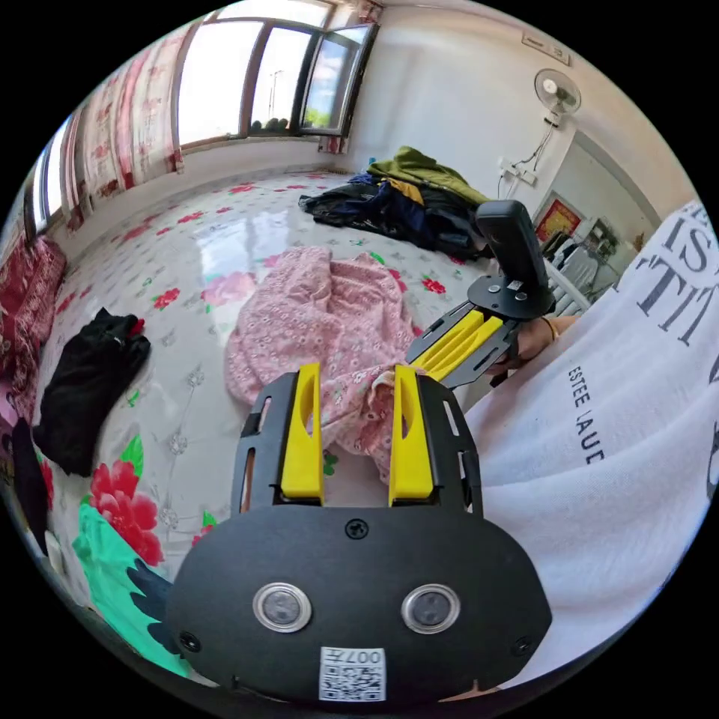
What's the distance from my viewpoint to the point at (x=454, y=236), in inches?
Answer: I'd say 34.6 inches.
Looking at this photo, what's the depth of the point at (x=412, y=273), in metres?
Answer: Roughly 0.748 metres.
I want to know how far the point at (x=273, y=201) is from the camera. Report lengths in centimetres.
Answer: About 103.3 centimetres from the camera.
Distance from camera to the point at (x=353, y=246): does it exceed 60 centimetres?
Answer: Yes.
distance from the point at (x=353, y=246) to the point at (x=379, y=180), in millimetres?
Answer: About 558 millimetres, straight-line.
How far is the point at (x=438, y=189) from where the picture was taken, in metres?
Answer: Somewhere near 0.783 metres.
